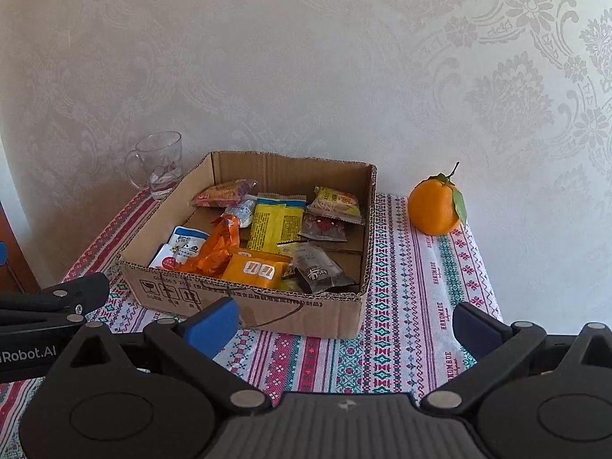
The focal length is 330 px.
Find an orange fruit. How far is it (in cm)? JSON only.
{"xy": [436, 203], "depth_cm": 44.4}
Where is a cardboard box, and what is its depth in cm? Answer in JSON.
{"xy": [324, 314], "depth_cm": 28.1}
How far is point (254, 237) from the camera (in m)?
0.389
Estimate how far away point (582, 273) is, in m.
0.634
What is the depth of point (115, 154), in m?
0.523
